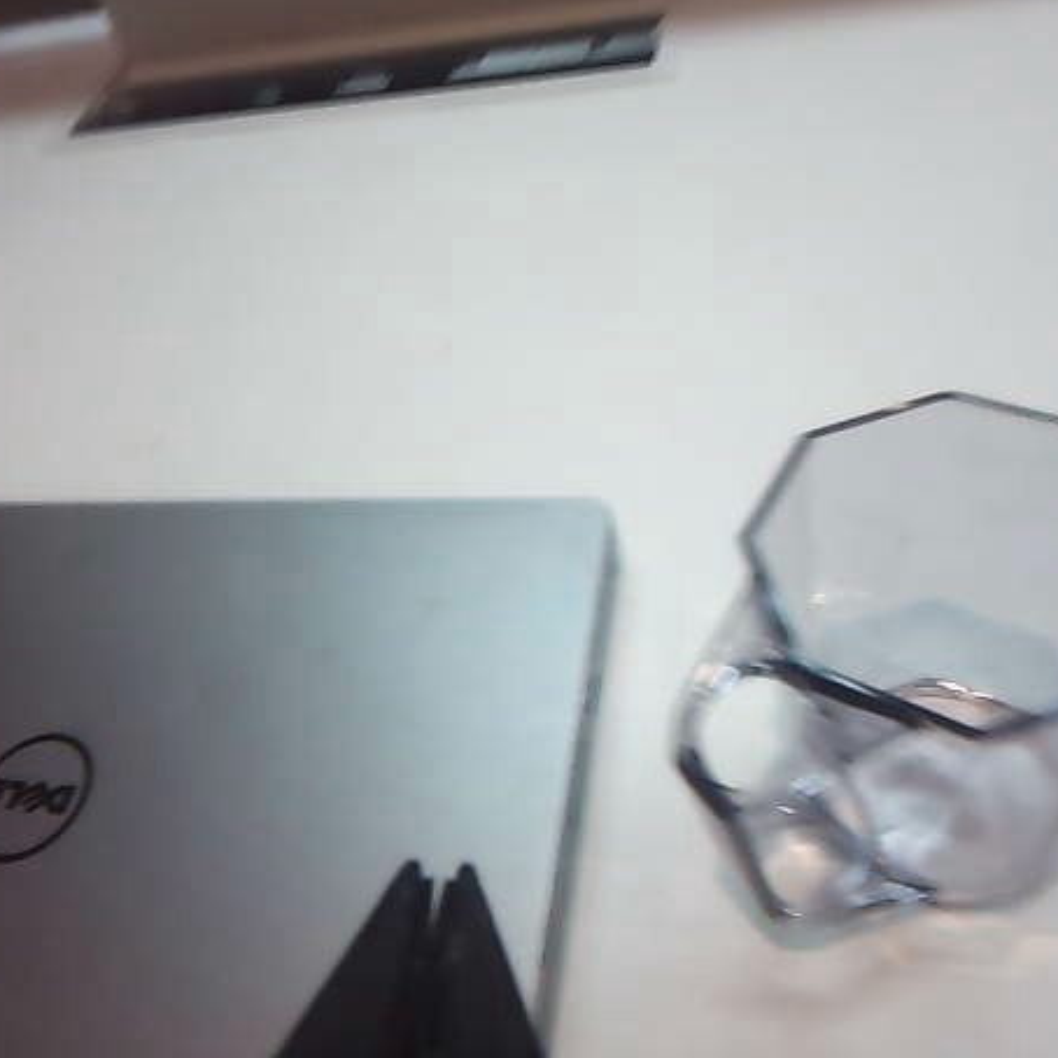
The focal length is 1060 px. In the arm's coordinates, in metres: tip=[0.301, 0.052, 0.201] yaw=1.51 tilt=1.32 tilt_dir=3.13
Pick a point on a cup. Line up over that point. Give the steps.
Cup: at (954, 628)
Where the gripper would land: below the picture
Gap right in the picture ≈ 0.090 m
Gap up in the picture ≈ 0.146 m
Picture right, in the arm's axes = (cos(yaw), sin(yaw)) = (cos(1.51), sin(1.51)) = (0.061, 0.998)
Picture up, in the arm's axes = (-sin(yaw), cos(yaw)) = (-0.998, 0.061)
Move = gap right × picture right + gap up × picture up = 0.090 × (0.061, 0.998) + 0.146 × (-0.998, 0.061) = (-0.140, 0.099) m
New position = tip + move = (0.301, 0.052) + (-0.140, 0.099) = (0.161, 0.151) m
Length of the move = √((-0.140)² + 0.099²) = 0.171 m
Lined up before moving (within 0.02 m)? 0.171 ≥ 0.02, so no
